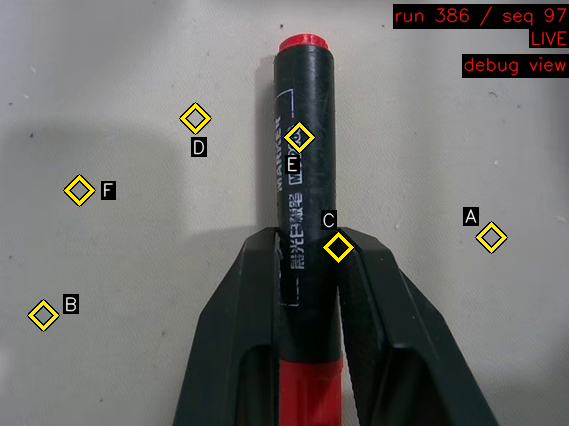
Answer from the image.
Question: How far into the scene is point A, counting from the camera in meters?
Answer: around 0.107 metres

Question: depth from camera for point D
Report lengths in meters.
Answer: around 0.113 metres

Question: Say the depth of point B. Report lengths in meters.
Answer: around 0.105 metres

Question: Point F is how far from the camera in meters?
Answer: around 0.110 metres

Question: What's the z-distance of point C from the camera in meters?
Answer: around 0.093 metres

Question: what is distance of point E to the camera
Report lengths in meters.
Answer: around 0.093 metres

